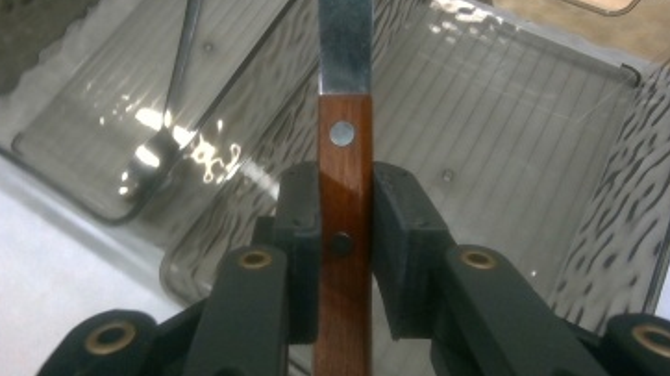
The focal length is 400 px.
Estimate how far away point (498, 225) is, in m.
0.22
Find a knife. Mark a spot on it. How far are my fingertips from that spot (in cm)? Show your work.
Where the fingertips would meet: pixel (340, 190), depth ~ 11.2 cm
Knife: pixel (343, 167), depth ~ 8.4 cm
Forward = object depth - fingertip depth = 8.4 - 11.2 = -2.8 cm
Right of the fingertips ~ -0.2 cm
Down from the fingertips ~ -0.6 cm
Distance = sqrt(forward**2 + right**2 + down**2) = sqrt((-2.8)**2 + (-0.2)**2 + (-0.6)**2) = 2.9 cm
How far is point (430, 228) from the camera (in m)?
0.07
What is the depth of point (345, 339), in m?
0.09
